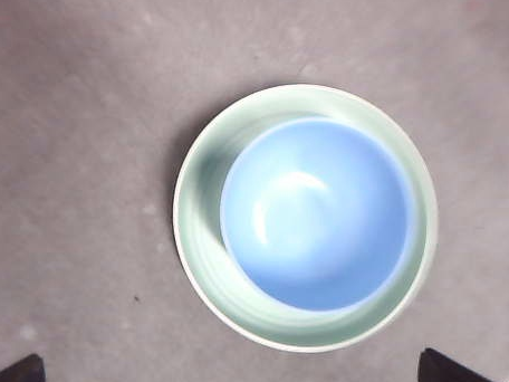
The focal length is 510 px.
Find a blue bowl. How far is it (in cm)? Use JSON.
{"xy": [318, 223], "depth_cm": 40.2}
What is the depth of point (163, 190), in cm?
39.1
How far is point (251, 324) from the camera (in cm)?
37.5
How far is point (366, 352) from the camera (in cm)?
40.0
